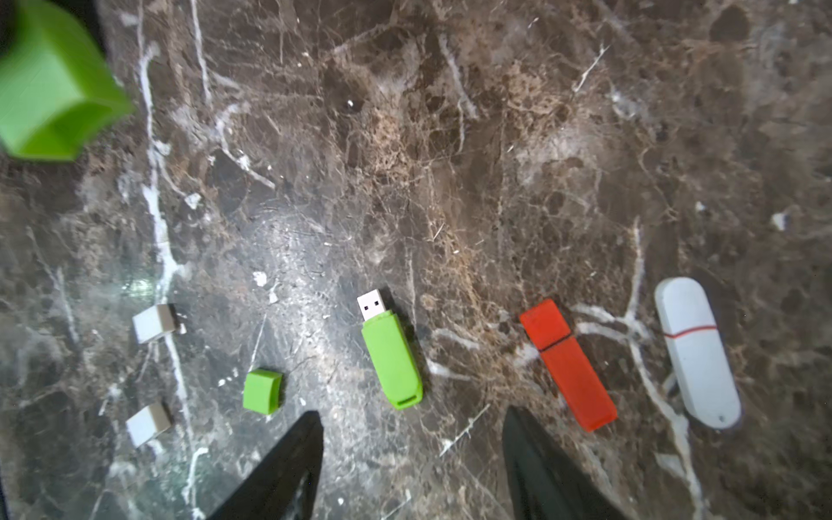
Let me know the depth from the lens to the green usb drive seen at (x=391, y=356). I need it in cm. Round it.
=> 14 cm
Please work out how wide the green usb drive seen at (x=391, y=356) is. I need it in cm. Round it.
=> 2 cm
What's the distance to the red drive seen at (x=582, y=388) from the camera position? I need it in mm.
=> 131 mm
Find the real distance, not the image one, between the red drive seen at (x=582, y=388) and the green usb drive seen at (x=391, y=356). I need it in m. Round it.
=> 0.09 m
